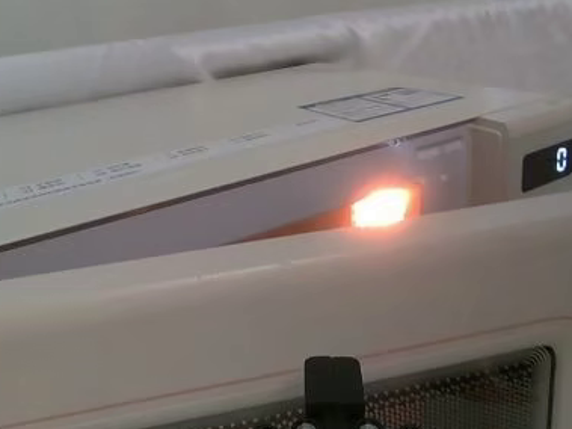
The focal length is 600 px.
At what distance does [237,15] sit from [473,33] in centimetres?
29.9

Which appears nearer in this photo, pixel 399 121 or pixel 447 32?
pixel 399 121

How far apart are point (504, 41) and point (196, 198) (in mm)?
660

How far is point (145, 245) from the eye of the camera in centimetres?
24.1

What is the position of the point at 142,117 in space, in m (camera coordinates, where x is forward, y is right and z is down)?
(0.411, -0.099, -0.068)

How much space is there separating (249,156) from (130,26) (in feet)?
1.246

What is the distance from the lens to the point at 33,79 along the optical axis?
1.521 ft

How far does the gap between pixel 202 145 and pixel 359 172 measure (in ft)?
0.282

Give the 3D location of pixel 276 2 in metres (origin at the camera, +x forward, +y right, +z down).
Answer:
(0.705, -0.011, -0.257)

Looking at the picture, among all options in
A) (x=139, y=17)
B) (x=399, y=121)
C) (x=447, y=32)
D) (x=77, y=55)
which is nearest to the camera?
(x=399, y=121)

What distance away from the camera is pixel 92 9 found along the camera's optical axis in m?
0.582

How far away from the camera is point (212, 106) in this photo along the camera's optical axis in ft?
1.408

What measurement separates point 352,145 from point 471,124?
88 mm

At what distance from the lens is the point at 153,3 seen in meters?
0.617

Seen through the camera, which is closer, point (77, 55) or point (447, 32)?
point (77, 55)

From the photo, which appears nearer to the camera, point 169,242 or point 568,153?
point 169,242

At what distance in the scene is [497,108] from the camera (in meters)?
0.365

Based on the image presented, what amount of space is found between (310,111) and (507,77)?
51.6 centimetres

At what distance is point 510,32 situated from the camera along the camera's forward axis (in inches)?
30.79

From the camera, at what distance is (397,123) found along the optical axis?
34.5 centimetres

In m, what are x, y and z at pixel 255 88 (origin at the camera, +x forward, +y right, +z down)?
(0.487, -0.025, -0.104)

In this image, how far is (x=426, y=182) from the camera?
34.2cm

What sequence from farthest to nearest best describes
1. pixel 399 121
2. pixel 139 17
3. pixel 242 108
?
1. pixel 139 17
2. pixel 242 108
3. pixel 399 121
